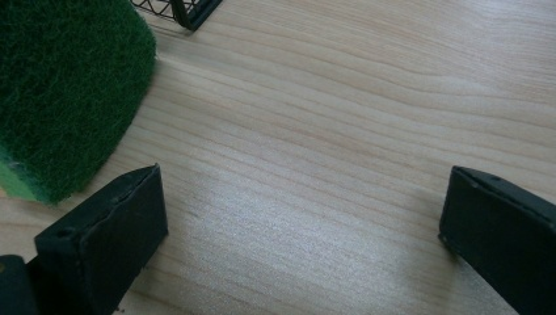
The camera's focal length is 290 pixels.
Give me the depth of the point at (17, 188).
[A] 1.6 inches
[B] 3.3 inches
B
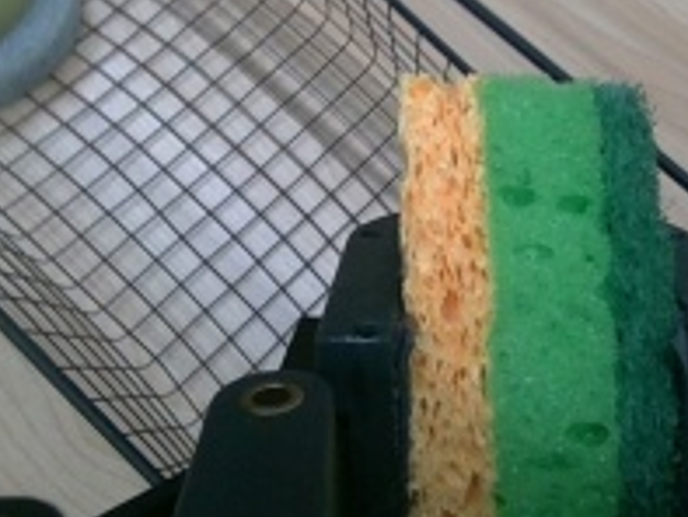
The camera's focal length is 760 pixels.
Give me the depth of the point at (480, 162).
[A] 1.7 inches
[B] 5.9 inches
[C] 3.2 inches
C
